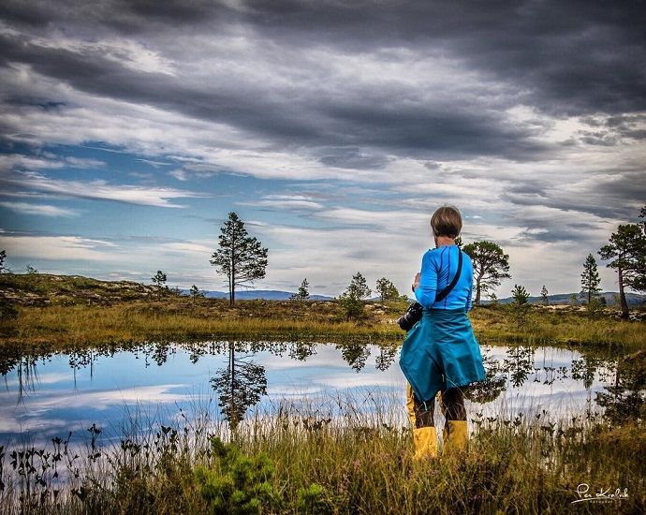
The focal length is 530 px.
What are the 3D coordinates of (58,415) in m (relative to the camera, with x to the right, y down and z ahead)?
(-5.21, 3.11, 10.43)

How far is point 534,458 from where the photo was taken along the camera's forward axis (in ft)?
17.2

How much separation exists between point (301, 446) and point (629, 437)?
442 centimetres

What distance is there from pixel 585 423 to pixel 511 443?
7.48 ft

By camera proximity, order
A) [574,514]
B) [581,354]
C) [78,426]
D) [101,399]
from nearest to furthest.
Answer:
[574,514], [78,426], [101,399], [581,354]

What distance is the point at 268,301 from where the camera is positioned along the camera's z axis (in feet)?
206

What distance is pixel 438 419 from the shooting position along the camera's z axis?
7926 mm

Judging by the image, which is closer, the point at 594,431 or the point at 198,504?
the point at 198,504

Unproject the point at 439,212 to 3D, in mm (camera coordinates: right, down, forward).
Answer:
(1258, -490, 5715)

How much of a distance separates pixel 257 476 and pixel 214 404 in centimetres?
750

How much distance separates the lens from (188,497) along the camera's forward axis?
5012mm

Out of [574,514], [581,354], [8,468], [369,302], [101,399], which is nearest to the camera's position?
[574,514]

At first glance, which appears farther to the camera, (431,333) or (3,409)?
(3,409)

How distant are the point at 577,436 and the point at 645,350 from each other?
1329 centimetres

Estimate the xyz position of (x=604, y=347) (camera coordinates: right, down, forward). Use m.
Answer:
(13.45, 4.32, 25.31)

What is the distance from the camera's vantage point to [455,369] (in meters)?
5.43

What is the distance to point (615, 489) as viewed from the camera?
4766 mm

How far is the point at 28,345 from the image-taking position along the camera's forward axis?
71.3 ft

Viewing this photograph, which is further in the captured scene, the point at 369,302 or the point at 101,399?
the point at 369,302

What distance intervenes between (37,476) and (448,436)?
4666mm

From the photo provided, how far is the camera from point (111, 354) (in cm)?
2075

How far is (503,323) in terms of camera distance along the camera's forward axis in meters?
40.7

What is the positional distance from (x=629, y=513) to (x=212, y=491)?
321 cm
